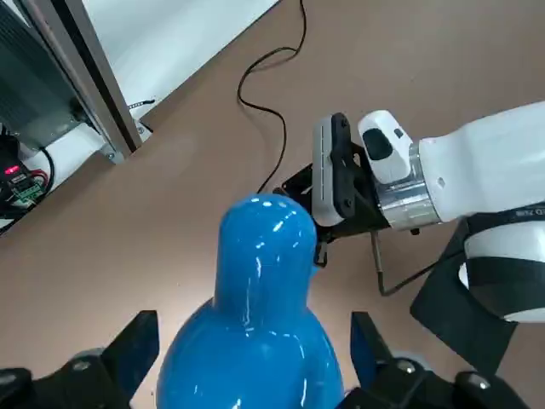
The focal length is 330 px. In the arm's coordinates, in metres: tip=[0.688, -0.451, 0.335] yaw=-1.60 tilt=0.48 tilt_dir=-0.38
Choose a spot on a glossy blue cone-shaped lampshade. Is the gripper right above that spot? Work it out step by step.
Glossy blue cone-shaped lampshade: at (255, 342)
Going straight down, the gripper lands at: (253, 316)
Gap right in the picture ≈ 0.001 m
Gap up in the picture ≈ -0.013 m
Picture right, in the arm's axes = (cos(yaw), sin(yaw)) = (cos(-1.60), sin(-1.60)) = (-0.029, -1.000)
Picture up, in the arm's axes = (-sin(yaw), cos(yaw)) = (1.000, -0.029)
Move = gap right × picture right + gap up × picture up = 0.001 × (-0.029, -1.000) + (-0.013) × (1.000, -0.029) = (-0.013, -0.001) m
Target = tip + move = (0.688, -0.451) + (-0.013, -0.001) = (0.675, -0.452) m
Length of the move = √((-0.013)² + (-0.001)²) = 0.013 m
Lined up (within 0.02 m)? 0.013 < 0.02, so yes
